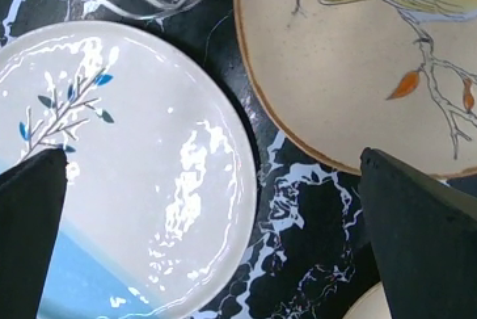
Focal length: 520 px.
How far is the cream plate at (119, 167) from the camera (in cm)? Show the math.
Real span ≈ 20.5 cm
Edges: (12, 43), (207, 300)
Span in the image = √((207 - 12)² + (300 - 43)²) = 323 px
Depth = focal length × real span / span in the image = 520 × 20.5 / 323 = 33.0 cm
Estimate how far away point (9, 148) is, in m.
0.339
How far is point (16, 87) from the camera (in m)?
0.330
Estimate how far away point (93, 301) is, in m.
0.345
